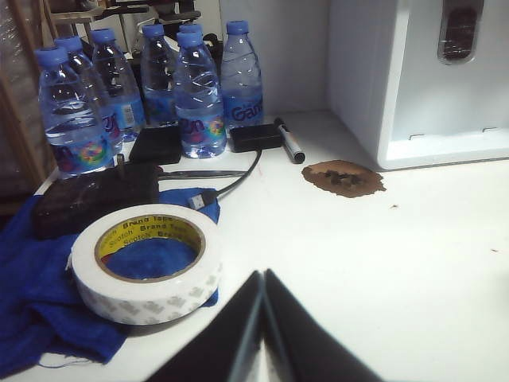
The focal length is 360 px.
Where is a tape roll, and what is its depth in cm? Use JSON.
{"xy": [147, 302], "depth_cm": 27.4}
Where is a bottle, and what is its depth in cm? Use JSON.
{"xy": [114, 69], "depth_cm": 58.1}
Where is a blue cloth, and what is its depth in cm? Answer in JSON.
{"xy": [44, 316], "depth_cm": 28.8}
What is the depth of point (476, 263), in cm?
33.1
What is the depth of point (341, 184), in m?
0.462
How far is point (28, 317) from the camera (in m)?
0.302
